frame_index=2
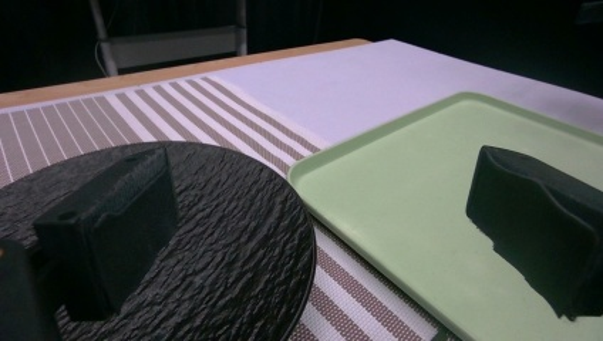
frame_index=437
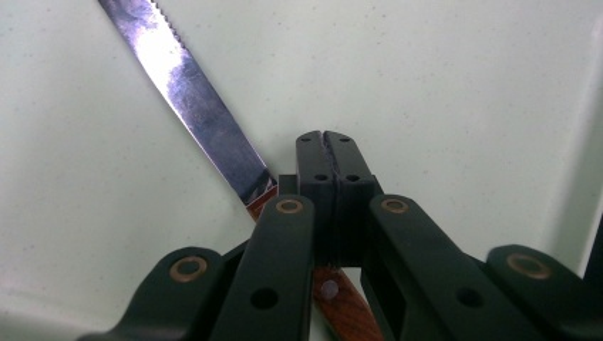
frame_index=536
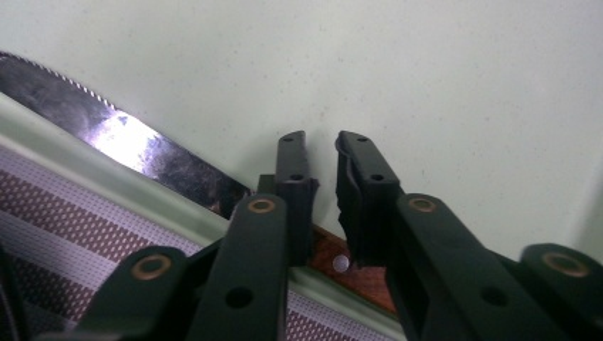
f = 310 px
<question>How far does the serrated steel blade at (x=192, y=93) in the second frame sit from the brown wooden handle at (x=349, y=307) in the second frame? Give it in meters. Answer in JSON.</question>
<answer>{"answer_m": 0.085}</answer>
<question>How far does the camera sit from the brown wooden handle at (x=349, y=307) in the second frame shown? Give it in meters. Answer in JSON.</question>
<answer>{"answer_m": 0.094}</answer>
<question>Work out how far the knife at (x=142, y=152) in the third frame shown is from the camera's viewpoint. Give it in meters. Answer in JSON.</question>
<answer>{"answer_m": 0.104}</answer>
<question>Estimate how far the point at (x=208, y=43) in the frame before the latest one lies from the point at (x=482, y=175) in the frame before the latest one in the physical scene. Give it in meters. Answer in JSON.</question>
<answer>{"answer_m": 0.113}</answer>
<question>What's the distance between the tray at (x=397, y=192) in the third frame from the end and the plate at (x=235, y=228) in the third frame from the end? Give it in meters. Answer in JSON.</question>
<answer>{"answer_m": 0.141}</answer>
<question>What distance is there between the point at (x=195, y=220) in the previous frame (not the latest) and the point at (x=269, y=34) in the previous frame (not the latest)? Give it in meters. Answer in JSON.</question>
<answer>{"answer_m": 0.068}</answer>
